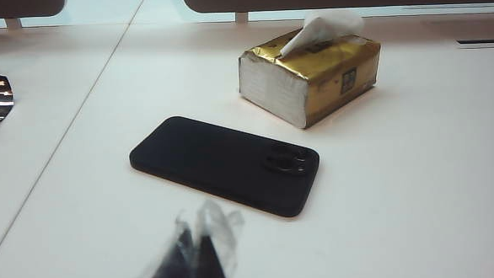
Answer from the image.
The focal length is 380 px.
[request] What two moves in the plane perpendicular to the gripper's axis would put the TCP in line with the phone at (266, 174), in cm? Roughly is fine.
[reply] right: 4 cm, down: 14 cm
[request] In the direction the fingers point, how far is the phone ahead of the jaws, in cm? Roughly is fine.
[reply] 18 cm
